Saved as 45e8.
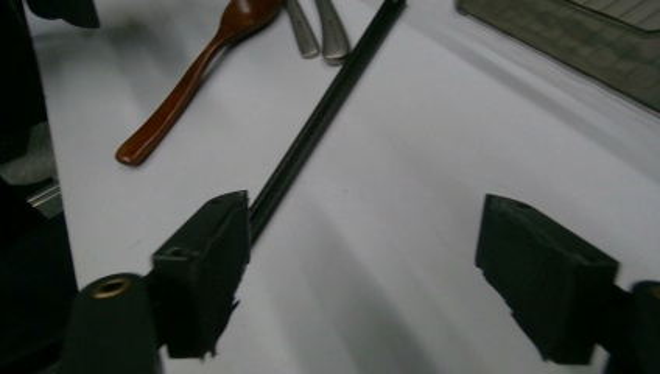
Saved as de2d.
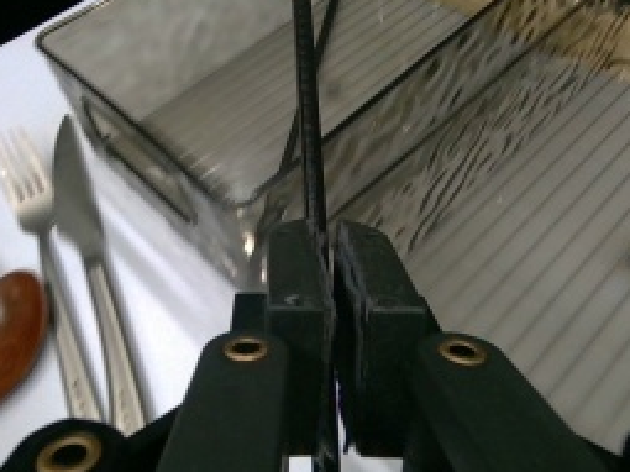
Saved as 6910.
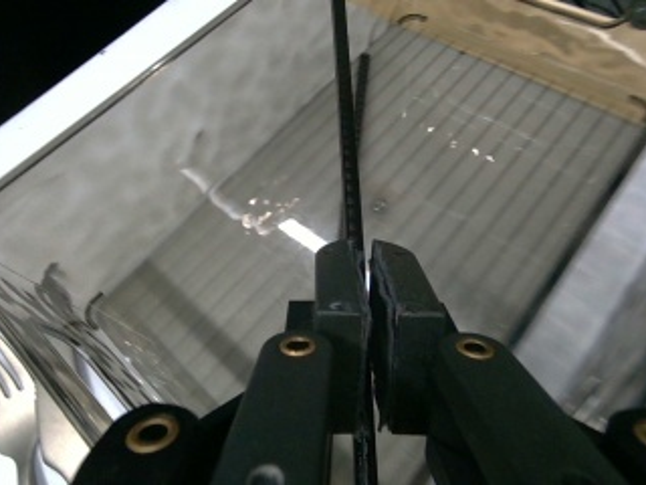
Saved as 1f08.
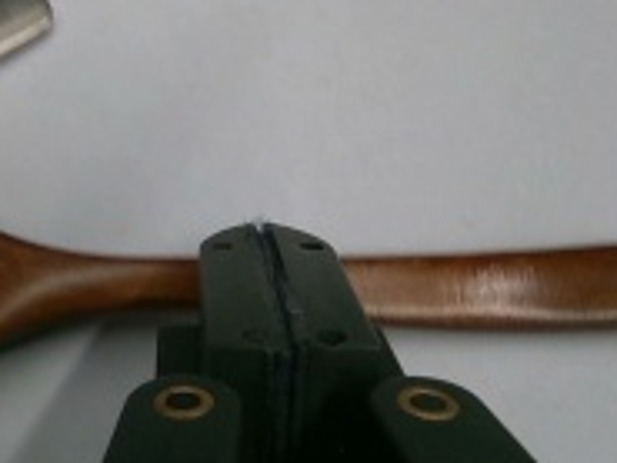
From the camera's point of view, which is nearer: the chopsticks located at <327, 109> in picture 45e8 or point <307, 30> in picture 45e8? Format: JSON {"value": "chopsticks located at <327, 109> in picture 45e8"}
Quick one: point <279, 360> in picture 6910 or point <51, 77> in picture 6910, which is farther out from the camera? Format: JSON {"value": "point <51, 77> in picture 6910"}
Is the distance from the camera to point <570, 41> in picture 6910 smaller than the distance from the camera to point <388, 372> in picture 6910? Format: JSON {"value": false}
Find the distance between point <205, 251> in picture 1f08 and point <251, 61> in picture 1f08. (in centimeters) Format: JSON {"value_cm": 6.6}
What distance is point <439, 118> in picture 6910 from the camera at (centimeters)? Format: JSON {"value_cm": 23.1}
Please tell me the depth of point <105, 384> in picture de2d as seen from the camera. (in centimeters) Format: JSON {"value_cm": 22.6}
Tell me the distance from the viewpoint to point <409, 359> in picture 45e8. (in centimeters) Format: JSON {"value_cm": 12.2}
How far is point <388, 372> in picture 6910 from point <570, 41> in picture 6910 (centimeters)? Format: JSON {"value_cm": 22.6}
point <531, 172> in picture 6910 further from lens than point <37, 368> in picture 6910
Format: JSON {"value": true}
